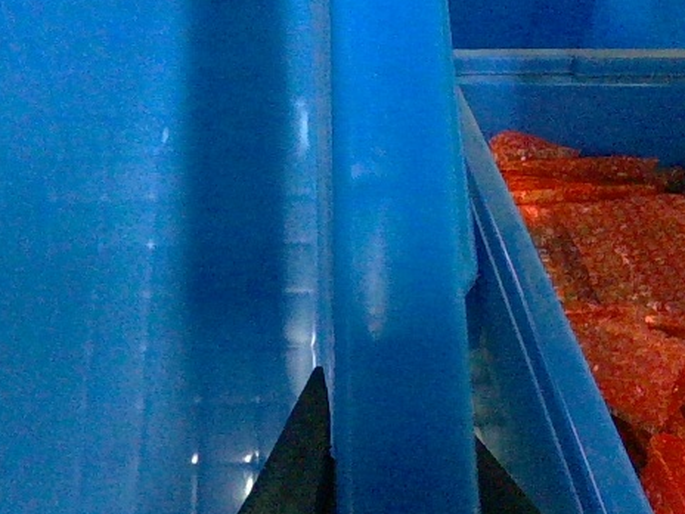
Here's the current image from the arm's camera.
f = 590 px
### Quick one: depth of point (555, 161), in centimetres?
45.1 centimetres

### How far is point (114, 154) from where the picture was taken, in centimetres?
25.1 centimetres

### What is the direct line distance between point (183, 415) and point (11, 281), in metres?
0.090 metres

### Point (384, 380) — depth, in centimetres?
6.9 centimetres

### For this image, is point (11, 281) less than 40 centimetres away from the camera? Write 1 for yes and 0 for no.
1

